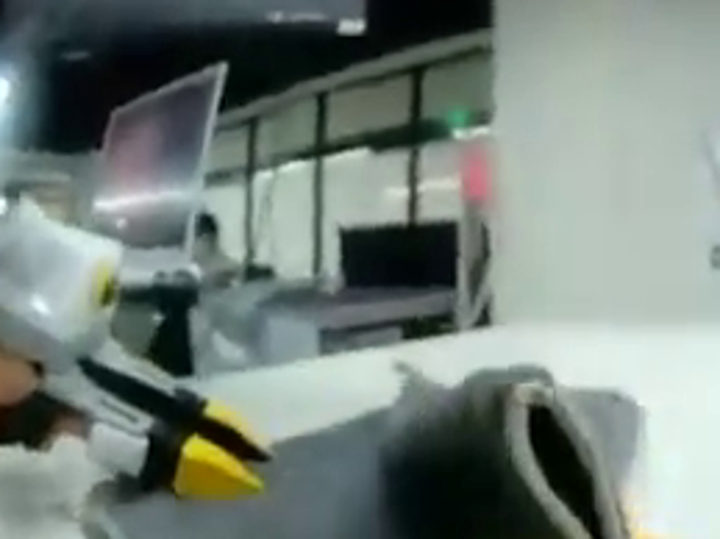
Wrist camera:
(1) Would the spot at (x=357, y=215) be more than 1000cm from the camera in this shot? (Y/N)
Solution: N.
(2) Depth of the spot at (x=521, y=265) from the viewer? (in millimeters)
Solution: 3030mm.
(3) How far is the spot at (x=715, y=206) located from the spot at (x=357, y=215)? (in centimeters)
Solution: 278.1cm.
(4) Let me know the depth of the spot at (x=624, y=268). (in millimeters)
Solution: 2712mm.
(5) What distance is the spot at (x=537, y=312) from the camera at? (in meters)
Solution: 2.978m.
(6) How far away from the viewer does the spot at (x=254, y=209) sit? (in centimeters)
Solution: 544.8cm.
